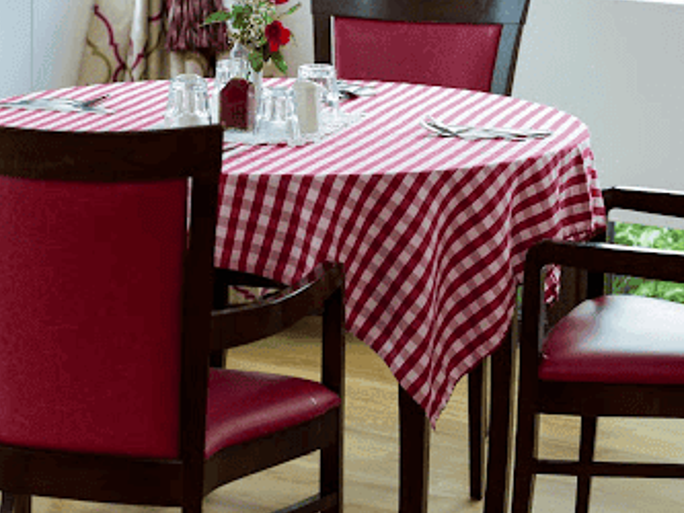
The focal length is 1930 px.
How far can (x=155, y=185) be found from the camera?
8.67ft

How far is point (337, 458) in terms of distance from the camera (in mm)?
3140

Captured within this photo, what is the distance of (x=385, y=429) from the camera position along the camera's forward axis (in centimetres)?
453

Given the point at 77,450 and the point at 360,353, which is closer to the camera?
the point at 77,450

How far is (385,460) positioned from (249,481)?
0.32 meters

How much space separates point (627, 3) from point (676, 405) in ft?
5.90

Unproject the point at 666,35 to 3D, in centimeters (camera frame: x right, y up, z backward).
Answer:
(80, 55, -479)

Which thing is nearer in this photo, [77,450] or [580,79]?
[77,450]

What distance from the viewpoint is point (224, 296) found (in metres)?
4.06

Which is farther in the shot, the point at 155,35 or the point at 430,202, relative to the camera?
the point at 155,35

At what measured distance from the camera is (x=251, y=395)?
119 inches

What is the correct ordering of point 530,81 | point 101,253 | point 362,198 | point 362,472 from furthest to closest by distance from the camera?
point 530,81
point 362,472
point 362,198
point 101,253

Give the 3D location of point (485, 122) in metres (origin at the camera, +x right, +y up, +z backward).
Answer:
(0.28, 0.26, -3.80)

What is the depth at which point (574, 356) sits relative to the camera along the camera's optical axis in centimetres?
331

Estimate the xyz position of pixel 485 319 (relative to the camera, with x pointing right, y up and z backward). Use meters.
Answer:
(0.25, -0.11, -3.37)

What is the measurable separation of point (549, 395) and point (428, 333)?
248 millimetres

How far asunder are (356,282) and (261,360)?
6.03 ft

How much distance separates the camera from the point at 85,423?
110 inches

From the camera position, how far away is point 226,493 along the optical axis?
163 inches

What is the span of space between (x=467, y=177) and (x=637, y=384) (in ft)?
1.50

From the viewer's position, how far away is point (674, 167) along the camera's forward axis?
4.81 metres

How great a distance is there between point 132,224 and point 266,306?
0.33 metres

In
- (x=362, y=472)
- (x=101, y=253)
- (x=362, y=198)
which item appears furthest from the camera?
(x=362, y=472)
